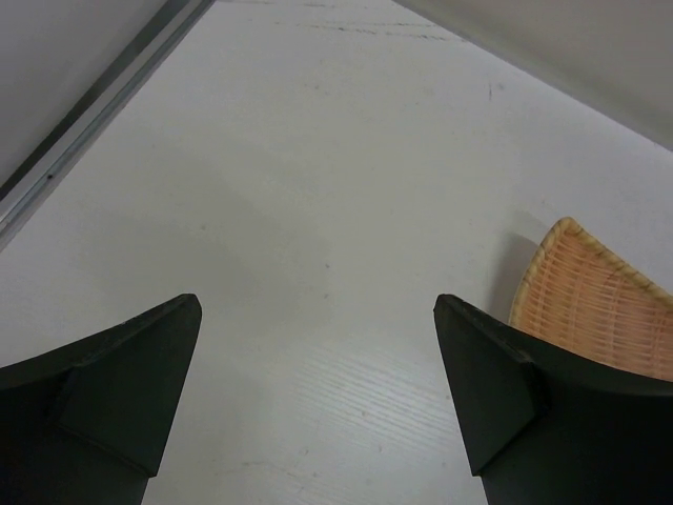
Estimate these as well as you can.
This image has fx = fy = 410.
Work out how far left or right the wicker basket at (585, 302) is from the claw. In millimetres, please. Right by 227 millimetres
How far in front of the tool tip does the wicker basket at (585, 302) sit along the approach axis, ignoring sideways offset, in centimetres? 11.2 centimetres
